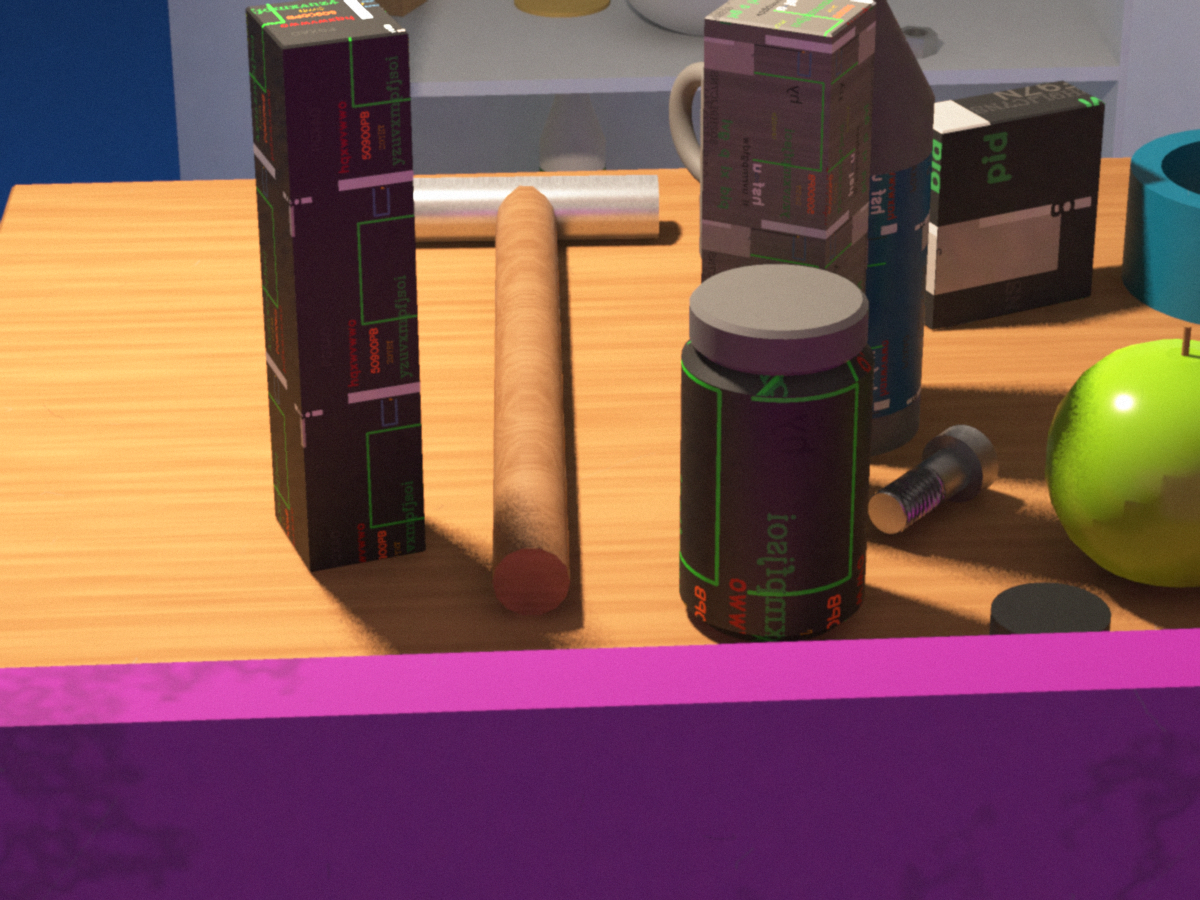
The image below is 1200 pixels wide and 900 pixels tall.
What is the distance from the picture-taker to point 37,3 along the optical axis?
3549mm

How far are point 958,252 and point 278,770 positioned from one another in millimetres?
679

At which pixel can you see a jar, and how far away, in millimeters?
(775, 452), 913 millimeters

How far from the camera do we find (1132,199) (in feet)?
3.899

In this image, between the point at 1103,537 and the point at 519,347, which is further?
the point at 519,347

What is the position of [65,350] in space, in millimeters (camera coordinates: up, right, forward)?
(38, -206, 1154)

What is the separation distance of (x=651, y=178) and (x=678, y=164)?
1588 mm

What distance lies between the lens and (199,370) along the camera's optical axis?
3.730ft

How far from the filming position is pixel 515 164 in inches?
110.72

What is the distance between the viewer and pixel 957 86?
2.804 metres

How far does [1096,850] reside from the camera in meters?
0.537

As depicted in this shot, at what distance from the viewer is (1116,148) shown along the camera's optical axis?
8.224 feet

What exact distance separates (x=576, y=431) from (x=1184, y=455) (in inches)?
9.64

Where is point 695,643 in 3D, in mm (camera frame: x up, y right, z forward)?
(-61, 30, 950)

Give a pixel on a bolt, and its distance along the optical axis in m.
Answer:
(937, 479), 1.014 m

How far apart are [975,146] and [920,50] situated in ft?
4.508

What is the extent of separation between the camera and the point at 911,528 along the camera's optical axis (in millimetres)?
1020

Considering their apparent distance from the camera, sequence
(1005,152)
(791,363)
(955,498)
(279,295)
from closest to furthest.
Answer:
1. (791,363)
2. (279,295)
3. (955,498)
4. (1005,152)

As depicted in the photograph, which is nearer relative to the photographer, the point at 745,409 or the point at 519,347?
the point at 745,409
